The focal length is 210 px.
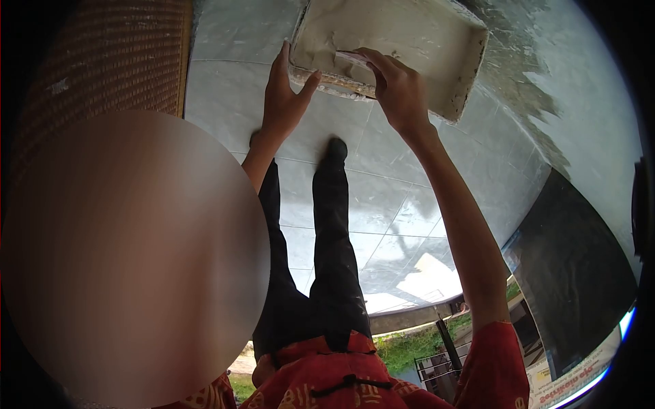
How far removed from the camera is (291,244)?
1.294 metres

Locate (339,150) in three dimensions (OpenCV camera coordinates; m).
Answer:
(0.052, -0.257, 0.880)

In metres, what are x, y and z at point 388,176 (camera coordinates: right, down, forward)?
(0.322, -0.174, 1.065)

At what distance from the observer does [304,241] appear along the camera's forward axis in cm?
128.5

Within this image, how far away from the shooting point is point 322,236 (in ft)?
2.290

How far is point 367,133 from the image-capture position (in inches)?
35.68

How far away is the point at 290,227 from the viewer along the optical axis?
1208 millimetres

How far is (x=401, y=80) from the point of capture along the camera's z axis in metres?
0.204

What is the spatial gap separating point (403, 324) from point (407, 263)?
4.128ft

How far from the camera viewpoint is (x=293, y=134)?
858 mm

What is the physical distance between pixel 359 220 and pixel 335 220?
0.555m

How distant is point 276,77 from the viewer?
10.39 inches

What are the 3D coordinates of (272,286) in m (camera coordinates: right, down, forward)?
(-0.156, 0.222, 0.561)

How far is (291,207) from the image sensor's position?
42.63 inches

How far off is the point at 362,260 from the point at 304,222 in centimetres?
59.0

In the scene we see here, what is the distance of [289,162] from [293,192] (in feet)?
0.529

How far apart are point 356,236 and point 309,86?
3.838 feet

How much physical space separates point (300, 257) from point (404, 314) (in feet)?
6.259
